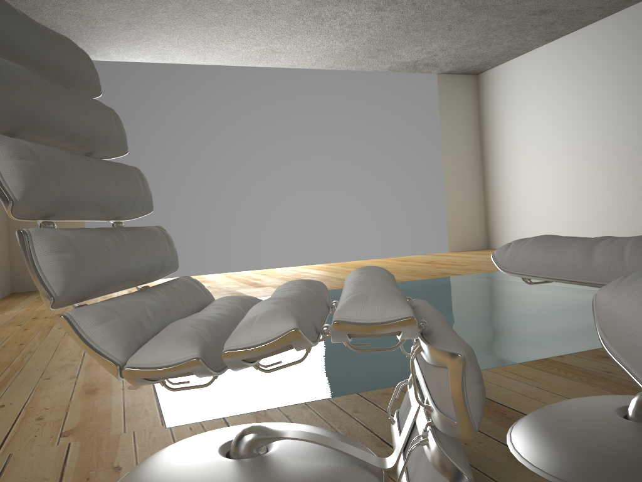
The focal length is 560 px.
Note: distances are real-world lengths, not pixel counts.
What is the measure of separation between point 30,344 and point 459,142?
623 cm

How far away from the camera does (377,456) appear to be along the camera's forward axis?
1.10 metres

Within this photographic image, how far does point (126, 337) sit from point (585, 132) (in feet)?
20.6

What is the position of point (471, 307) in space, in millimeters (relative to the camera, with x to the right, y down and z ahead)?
(807, 443, 2976)

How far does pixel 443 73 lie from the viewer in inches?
301

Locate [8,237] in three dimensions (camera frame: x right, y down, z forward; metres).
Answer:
(-3.24, 0.14, 5.75)

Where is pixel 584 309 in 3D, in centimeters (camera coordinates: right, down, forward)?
(128, 41, 271)

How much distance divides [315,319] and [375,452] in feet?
1.32

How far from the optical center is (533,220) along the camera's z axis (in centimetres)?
697

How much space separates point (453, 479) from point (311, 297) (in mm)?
421

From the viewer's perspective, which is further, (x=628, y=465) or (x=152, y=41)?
(x=152, y=41)

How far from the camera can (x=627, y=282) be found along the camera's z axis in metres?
0.54

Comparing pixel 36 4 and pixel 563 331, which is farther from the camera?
pixel 36 4

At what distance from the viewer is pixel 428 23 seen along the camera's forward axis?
18.4ft

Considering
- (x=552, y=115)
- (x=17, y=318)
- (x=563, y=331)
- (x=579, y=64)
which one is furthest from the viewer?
(x=552, y=115)

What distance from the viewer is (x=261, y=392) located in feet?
5.51

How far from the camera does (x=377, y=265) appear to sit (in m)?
6.23

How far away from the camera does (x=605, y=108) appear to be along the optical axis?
586 centimetres

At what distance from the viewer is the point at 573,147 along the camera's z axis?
6.29 m

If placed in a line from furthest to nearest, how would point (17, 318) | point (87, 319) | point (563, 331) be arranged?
point (17, 318) > point (563, 331) > point (87, 319)

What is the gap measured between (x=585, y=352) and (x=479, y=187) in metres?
6.13

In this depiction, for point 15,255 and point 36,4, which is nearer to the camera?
point 36,4

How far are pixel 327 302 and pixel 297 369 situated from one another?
754 mm
